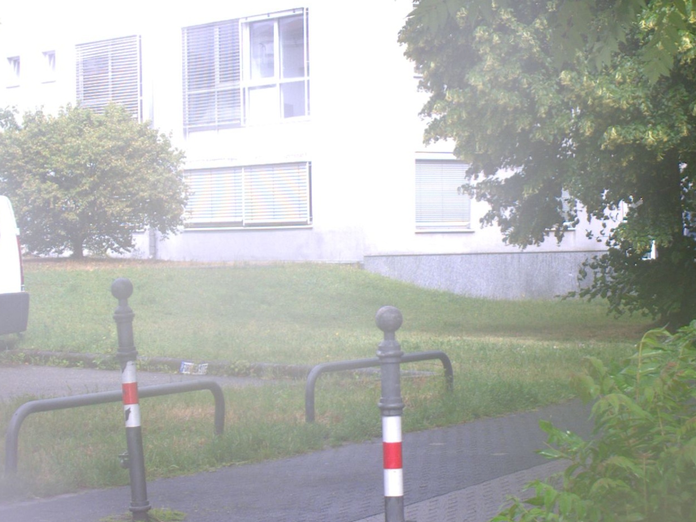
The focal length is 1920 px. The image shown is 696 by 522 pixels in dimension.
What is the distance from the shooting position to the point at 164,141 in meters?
37.3

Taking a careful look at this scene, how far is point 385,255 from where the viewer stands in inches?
1474

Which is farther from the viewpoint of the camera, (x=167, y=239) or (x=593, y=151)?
(x=167, y=239)

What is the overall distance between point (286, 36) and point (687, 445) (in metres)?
35.0

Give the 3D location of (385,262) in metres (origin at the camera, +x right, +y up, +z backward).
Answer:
(0.72, -0.02, -37.32)

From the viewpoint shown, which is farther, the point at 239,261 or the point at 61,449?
the point at 239,261

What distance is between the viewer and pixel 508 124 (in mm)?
21360

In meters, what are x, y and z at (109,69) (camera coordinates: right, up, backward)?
(-5.59, 4.46, -44.81)

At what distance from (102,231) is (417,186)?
20.8 feet

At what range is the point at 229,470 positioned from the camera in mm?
10803

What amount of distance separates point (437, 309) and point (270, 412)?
721 inches

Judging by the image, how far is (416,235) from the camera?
37.8m

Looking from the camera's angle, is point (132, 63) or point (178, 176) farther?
point (132, 63)

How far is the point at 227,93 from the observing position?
41.2 m

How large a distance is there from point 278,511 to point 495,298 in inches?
1007

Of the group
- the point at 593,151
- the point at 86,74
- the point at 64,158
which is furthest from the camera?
the point at 86,74

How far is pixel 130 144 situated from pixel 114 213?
4.87ft

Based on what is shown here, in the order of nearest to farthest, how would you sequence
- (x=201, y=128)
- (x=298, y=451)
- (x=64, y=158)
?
1. (x=298, y=451)
2. (x=64, y=158)
3. (x=201, y=128)

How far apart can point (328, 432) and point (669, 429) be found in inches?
249

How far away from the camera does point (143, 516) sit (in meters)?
9.06

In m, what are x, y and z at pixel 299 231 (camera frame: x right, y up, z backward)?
(-0.99, 0.59, -39.36)

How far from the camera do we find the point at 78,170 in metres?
36.7

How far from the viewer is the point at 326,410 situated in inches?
494
